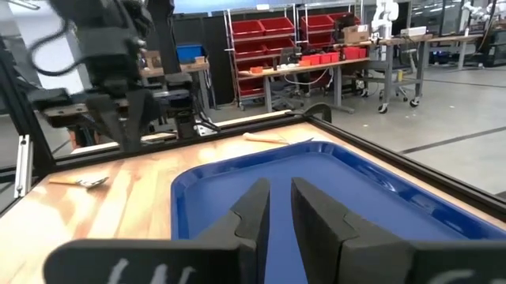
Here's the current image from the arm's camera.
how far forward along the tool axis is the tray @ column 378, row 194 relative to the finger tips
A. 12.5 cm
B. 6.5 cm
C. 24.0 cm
C.
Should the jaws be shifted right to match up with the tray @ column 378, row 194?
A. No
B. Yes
B.
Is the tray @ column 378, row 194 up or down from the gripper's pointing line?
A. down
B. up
A.
